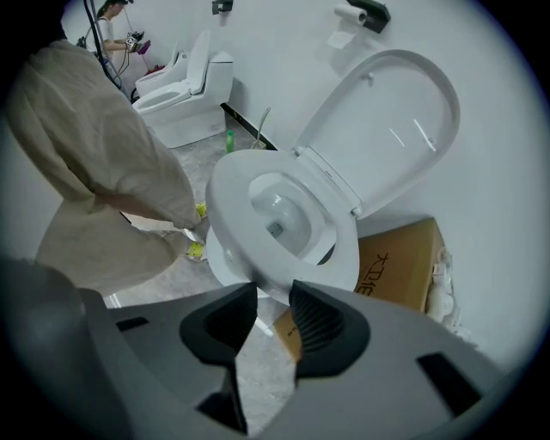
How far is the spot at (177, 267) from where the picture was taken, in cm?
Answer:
About 60.9cm.
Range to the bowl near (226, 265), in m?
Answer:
About 0.335m.
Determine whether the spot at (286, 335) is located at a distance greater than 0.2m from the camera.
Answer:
Yes.
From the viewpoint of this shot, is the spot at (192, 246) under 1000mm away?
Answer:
Yes.
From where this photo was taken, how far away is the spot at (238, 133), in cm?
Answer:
About 105.5cm.
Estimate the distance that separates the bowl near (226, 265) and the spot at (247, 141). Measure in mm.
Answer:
About 1082mm.
